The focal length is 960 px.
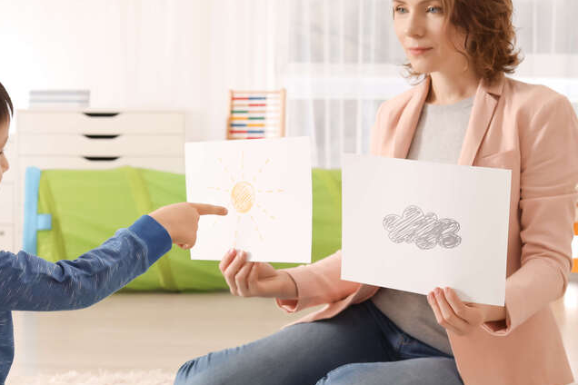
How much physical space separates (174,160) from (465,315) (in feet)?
9.46

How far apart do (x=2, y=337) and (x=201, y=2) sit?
11.5 ft

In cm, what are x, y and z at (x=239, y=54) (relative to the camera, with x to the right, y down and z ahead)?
(-23, -64, 454)

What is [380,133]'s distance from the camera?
1700 millimetres

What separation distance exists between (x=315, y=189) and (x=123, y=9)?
66.0 inches

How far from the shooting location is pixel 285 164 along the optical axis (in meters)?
1.50

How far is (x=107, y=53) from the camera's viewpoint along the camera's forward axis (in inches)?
179

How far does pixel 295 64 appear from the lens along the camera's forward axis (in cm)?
454

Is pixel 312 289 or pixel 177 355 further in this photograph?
pixel 177 355

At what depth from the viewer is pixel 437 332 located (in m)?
1.57

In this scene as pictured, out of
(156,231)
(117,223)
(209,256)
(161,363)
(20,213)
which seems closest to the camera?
(156,231)

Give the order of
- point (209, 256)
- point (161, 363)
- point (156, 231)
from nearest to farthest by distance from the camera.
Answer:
1. point (156, 231)
2. point (209, 256)
3. point (161, 363)

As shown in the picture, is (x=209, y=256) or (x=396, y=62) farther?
(x=396, y=62)

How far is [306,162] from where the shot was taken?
1489 mm

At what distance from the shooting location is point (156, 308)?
3001 millimetres

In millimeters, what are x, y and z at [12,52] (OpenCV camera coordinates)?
(-1309, -666, 4519)

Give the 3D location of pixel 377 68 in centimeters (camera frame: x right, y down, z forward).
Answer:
(41, -57, 453)

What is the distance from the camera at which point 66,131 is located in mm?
4060

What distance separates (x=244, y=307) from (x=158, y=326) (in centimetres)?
43

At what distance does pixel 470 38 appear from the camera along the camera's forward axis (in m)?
1.54

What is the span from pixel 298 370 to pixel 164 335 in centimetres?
101

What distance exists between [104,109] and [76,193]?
2.84ft

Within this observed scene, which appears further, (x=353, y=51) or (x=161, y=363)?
(x=353, y=51)
